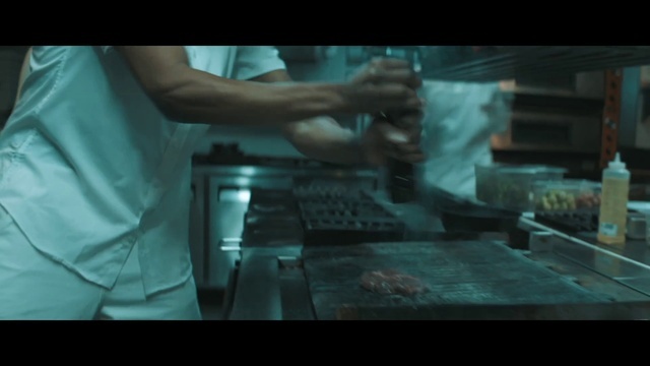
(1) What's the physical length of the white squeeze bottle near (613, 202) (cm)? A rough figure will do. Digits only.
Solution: 21
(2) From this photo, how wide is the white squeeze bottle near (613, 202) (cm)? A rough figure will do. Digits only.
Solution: 6
